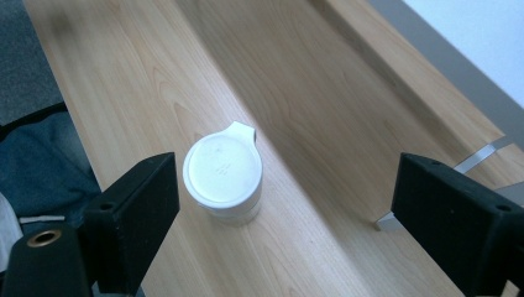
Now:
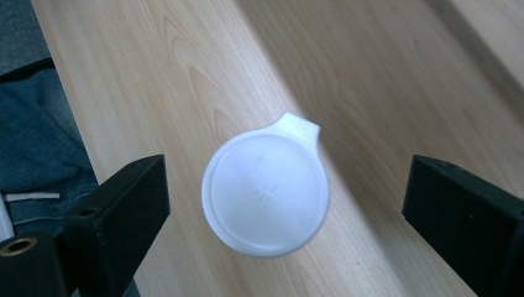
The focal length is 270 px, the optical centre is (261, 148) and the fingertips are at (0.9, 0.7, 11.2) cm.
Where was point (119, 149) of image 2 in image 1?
[120, 168]
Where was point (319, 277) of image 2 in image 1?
[282, 255]
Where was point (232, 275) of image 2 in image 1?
[213, 259]
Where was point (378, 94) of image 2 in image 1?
[319, 113]
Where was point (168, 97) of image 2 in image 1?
[158, 126]
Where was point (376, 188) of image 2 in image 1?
[322, 183]
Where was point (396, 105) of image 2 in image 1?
[333, 121]
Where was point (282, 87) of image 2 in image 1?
[245, 113]
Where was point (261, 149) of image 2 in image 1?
[219, 144]
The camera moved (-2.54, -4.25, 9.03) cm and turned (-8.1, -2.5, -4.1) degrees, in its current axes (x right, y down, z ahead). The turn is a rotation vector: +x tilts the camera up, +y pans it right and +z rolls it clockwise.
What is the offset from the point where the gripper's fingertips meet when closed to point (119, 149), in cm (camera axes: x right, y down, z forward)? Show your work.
In image 1: (120, 168)
Lens distortion: small
With the camera's turn undone = (120, 168) rotated by (8.1, 2.5, 4.1) degrees = (135, 120)
Parallax in y = 120 - 149 = -29 px
Pixels from centre = 120 - 148 = -28 px
Depth = (focal length × move down - pixels from centre × move ahead) / parallax = (270 × (-4.25) - (-28) × 9.03) / (-29) = (-1147.5 - (-252.84)) / (-29) = -894.66 / (-29) = 30.9 cm
Right of the camera = (x - centre x) × depth / focal length = (119 - 261) × 30.9 / 270 = -16.3 cm
Down from the camera = (y - centre y) × depth / focal length = (149 - 148) × 30.9 / 270 = 0.1 cm
Offset = (right, down, depth) - fingertips = (-16.3, 0.1, 30.9) - (0.9, 0.7, 11.2) = (-17.2, -0.6, 19.7) cm
Would closing now pinch that exact spot? no
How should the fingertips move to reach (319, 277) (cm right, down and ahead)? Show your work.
In image 1: (282, 255)
Lens distortion: small
With the camera's turn undone = (282, 255) rotated by (8.1, 2.5, 4.1) degrees = (287, 215)
Parallax in y = 215 - 277 = -62 px
Pixels from centre = 215 - 148 = 67 px
Depth = (focal length × move down - pixels from centre × move ahead) / parallax = (270 × (-4.25) - 67 × 9.03) / (-62) = (-1147.5 - 605.01) / (-62) = -1752.51 / (-62) = 28.3 cm
Right of the camera = (x - centre x) × depth / focal length = (319 - 261) × 28.3 / 270 = 6.1 cm
Down from the camera = (y - centre y) × depth / focal length = (277 - 148) × 28.3 / 270 = 13.5 cm
Offset = (right, down, depth) - fingertips = (6.1, 13.5, 28.3) - (0.9, 0.7, 11.2) = (5.2, 12.8, 17.1) cm
Would closing now pinch that exact spot? no
